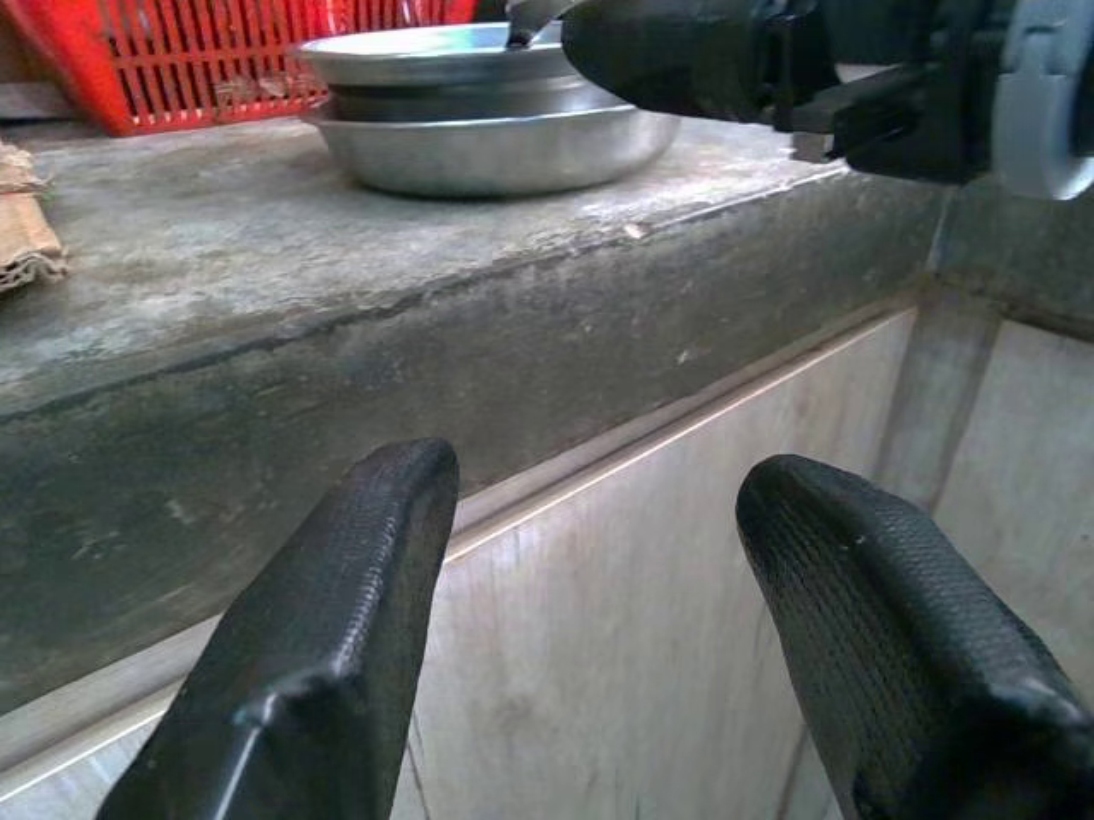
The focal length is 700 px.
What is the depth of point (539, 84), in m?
0.242
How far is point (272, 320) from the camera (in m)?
0.170
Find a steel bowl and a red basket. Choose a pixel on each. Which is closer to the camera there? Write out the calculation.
Steel bowl: pixel (564, 149), depth: about 23.9 cm
Red basket: pixel (149, 67), depth: about 40.3 cm
Depths: 23.9 < 40.3
Answer: steel bowl
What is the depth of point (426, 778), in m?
0.280
